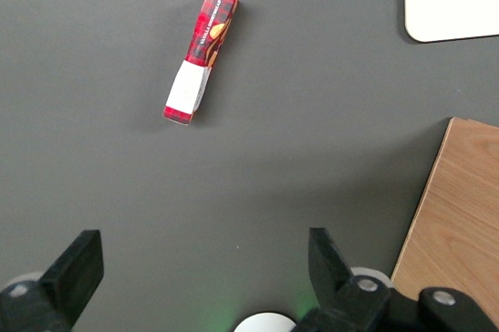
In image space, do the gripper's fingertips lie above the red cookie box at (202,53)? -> No.
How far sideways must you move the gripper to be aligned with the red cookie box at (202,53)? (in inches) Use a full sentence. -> The left-right offset of the red cookie box at (202,53) with respect to the end effector is 0.9 inches left.
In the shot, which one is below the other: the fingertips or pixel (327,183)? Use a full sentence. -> In the shot, the fingertips are below pixel (327,183).
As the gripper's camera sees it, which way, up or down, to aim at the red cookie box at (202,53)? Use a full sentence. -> In this camera frame, the fingers aim at the red cookie box at (202,53) once they move up.
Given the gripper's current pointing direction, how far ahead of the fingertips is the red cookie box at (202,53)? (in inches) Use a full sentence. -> The axial distance from the jaws to the red cookie box at (202,53) is 14.2 inches.
